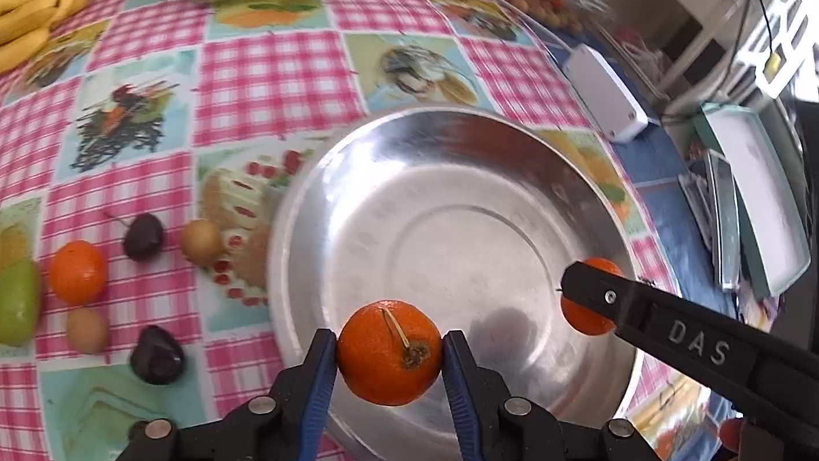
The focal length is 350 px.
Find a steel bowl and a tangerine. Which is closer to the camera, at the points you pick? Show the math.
Steel bowl: pixel (444, 210), depth ≈ 22.5 cm
Tangerine: pixel (383, 366), depth ≈ 10.3 cm
Comparison: 10.3 < 22.5
Closer: tangerine
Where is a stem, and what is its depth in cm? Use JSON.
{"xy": [383, 309], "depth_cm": 11.5}
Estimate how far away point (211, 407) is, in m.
0.148
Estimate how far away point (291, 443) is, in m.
0.066
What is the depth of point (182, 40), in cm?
24.1
